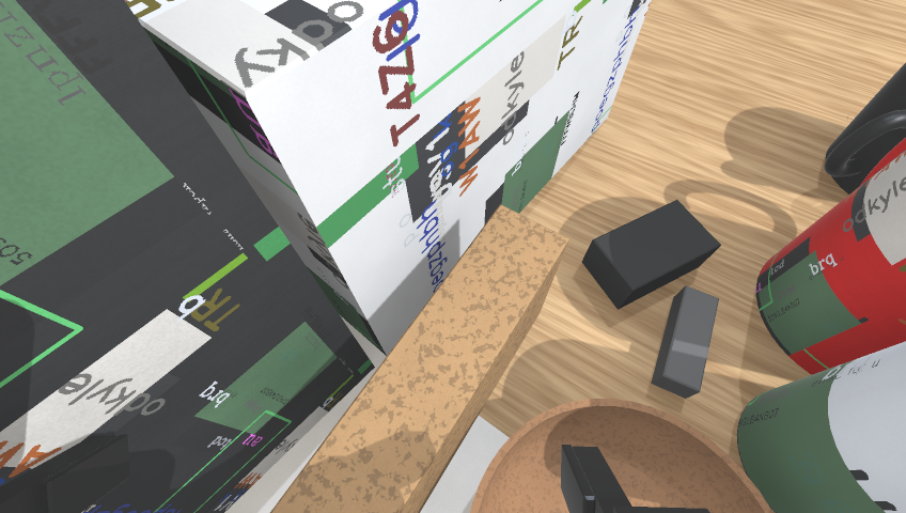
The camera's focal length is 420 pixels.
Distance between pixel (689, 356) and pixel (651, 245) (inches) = 2.4
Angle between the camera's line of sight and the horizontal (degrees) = 60
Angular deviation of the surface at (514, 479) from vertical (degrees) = 43
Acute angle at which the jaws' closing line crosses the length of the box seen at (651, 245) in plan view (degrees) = 28
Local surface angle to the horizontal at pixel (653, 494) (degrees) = 0
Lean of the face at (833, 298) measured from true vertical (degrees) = 0
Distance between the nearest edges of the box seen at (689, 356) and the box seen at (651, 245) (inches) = 0.3
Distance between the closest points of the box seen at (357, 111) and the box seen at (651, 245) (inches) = 2.0
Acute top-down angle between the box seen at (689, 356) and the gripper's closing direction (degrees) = 65
